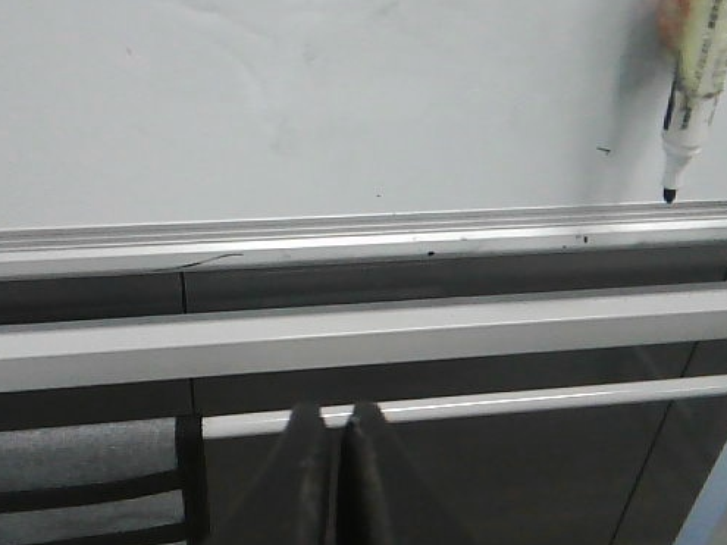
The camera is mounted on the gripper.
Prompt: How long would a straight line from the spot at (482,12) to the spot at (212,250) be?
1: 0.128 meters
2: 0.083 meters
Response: 1

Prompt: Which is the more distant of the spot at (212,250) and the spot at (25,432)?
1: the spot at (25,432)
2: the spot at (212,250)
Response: 1

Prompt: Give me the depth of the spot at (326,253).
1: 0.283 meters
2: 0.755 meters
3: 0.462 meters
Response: 1

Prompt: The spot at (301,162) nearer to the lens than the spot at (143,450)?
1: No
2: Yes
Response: 2

